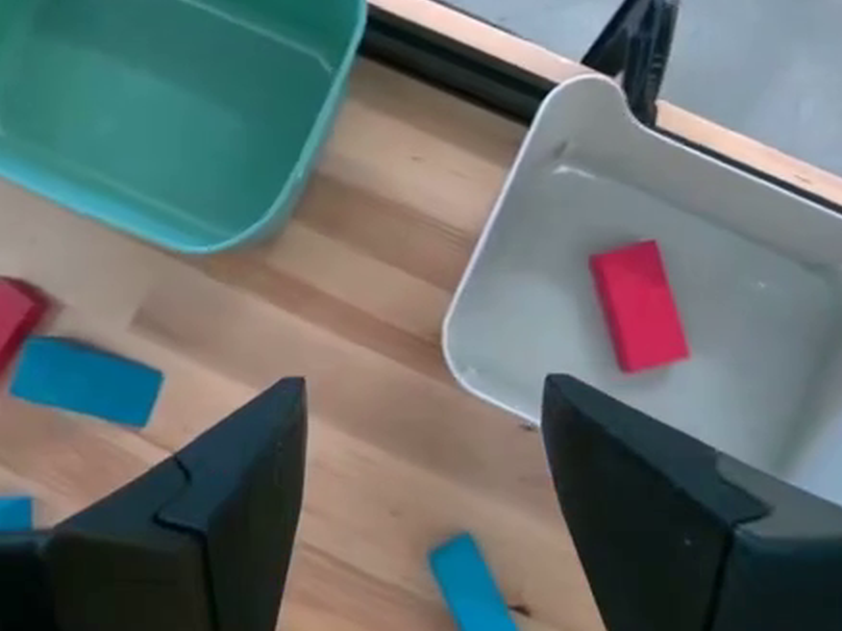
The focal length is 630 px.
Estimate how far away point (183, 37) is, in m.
0.338
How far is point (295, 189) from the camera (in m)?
0.268
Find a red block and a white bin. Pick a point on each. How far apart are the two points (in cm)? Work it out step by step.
Red block: at (627, 270), depth: about 31.0 cm
White bin: at (816, 293), depth: about 32.1 cm
Gap in the image plane: about 10.3 cm
Depth gap = 32.1 - 31.0 = 1.1 cm
Total distance = sqrt(gap in the image plane^2 + depth gap^2) = sqrt(10.3^2 + 1.1^2) = 10.4 cm
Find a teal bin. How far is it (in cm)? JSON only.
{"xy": [123, 72], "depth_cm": 33.7}
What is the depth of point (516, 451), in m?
0.323
